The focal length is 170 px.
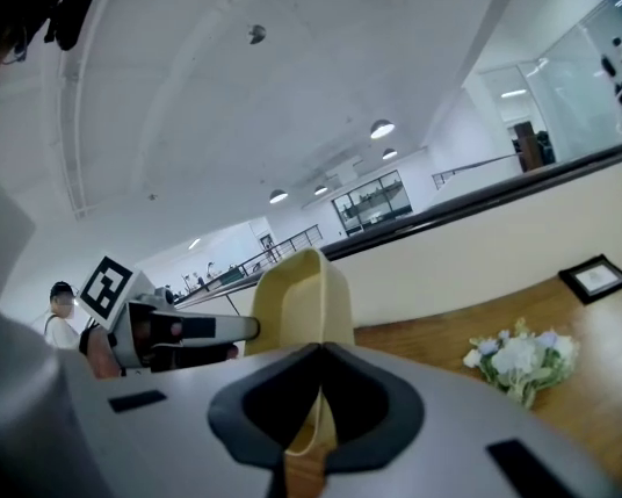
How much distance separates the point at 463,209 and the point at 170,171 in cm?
432.6

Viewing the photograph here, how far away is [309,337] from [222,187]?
494.6 centimetres

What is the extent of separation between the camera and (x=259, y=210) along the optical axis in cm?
587.9

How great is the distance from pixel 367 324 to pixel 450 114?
412.6 centimetres

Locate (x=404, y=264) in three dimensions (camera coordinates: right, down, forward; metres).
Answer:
(0.251, 0.040, 0.432)

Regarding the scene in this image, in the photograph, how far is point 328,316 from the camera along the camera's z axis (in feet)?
0.391

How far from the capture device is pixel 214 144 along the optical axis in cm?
288.8

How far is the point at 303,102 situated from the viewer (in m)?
2.771

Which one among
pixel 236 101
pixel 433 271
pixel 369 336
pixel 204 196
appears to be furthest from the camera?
pixel 204 196

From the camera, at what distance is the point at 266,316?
17.5cm

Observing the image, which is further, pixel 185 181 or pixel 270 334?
pixel 185 181

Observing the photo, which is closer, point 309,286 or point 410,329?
point 309,286

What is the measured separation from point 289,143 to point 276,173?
1.272 metres

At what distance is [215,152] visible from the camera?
3.108m

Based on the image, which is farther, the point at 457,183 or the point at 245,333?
the point at 457,183

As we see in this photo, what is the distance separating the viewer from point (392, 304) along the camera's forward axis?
47.9 centimetres

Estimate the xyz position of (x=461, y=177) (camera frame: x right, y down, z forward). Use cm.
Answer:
(152.7, -76.3, 137.5)

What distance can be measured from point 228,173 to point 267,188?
161.7cm

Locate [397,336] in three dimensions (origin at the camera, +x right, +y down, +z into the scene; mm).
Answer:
(244, 248, 431)

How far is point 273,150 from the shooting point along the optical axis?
389.6 cm

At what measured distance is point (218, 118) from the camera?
239.0 cm

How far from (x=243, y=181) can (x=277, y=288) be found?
5135 millimetres

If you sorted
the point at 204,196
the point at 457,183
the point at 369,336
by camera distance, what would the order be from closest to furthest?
1. the point at 369,336
2. the point at 457,183
3. the point at 204,196
